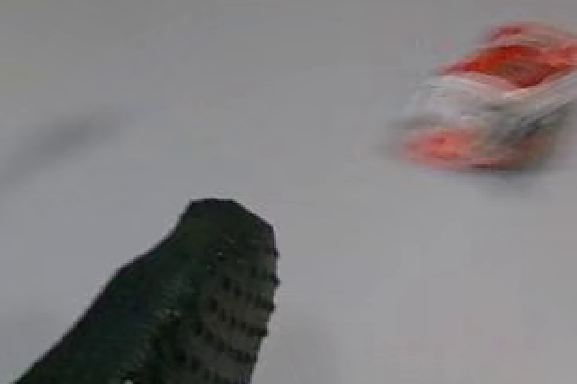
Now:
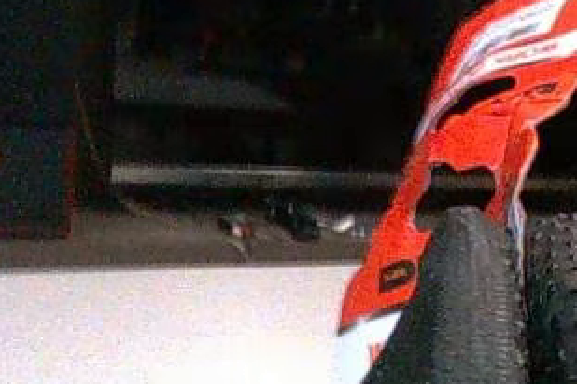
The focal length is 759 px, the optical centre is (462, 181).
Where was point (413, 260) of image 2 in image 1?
moved
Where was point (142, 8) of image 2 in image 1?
out of view
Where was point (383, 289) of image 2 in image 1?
moved
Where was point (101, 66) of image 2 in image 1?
out of view
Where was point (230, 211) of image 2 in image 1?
out of view
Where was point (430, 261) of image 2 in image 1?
on the gripper
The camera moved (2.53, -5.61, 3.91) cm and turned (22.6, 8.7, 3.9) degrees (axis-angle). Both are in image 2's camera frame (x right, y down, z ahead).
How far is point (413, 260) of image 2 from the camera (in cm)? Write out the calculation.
Same point in image 1: it moved, so can't triangulate
Depth by eye: about 13.6 cm
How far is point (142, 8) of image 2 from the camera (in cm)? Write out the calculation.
Same point in image 1: out of view, so can't triangulate
Depth by eye: about 105.9 cm
